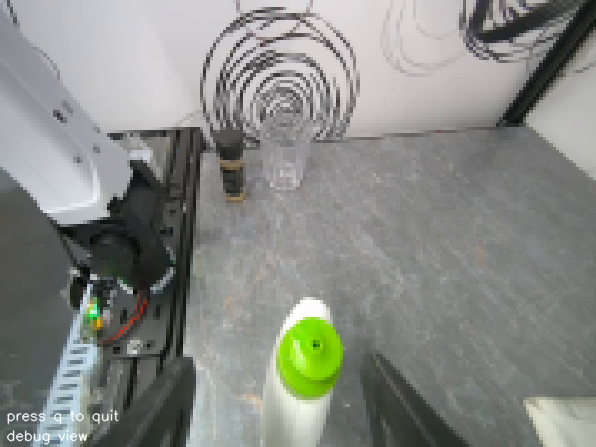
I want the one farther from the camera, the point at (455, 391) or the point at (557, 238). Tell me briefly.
My answer is the point at (557, 238).
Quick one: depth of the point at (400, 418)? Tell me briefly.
The depth is 0.072 meters.
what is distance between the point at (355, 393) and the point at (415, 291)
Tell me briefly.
They're about 0.145 meters apart.
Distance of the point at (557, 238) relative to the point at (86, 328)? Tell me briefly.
Roughly 0.642 meters in a straight line.
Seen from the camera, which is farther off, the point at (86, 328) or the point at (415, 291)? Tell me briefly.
The point at (415, 291) sits farther back.
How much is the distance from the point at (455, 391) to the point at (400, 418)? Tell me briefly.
About 0.275 meters.
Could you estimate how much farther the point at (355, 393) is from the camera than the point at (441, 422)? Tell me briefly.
About 0.204 meters further away.
